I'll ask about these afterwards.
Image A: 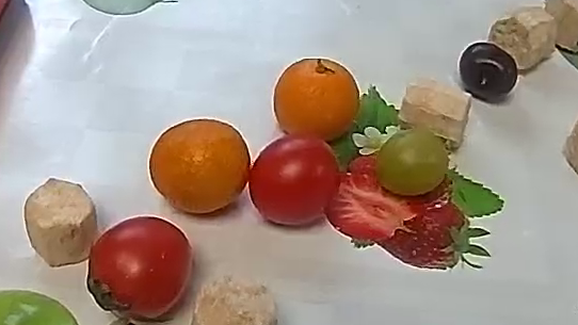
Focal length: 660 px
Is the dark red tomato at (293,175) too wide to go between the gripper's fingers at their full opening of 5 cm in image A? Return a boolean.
false
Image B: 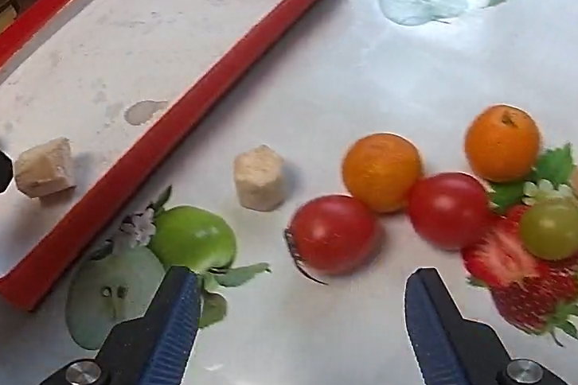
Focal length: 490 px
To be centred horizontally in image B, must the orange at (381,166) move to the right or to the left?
left
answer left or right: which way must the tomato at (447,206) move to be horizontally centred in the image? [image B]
left
